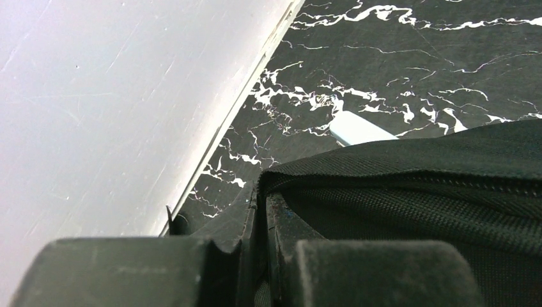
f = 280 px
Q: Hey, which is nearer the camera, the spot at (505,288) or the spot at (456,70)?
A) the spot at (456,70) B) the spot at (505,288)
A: B)
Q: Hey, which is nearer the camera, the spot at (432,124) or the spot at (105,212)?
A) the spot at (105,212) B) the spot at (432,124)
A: B)
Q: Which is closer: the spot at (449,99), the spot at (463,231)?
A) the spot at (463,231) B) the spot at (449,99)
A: A)
